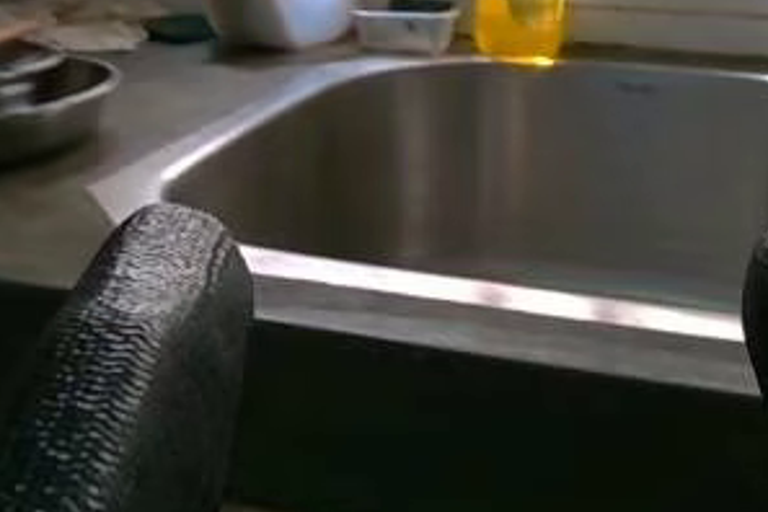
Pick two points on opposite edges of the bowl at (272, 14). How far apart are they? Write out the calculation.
True span ≈ 11.4 cm
Edge pixels: (208, 14), (350, 14)
Apparent span = 350 - 208 = 142 px
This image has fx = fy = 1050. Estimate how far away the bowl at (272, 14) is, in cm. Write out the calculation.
Depth = focal length * true span / apparent span = 1050 * 11.4 / 142 = 84.3 cm
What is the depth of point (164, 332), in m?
0.075
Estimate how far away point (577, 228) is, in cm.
84.3
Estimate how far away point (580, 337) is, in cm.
36.0
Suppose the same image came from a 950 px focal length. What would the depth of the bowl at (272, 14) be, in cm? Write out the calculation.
Depth = focal length * true span / apparent span = 950 * 11.4 / 142 = 76.3 cm
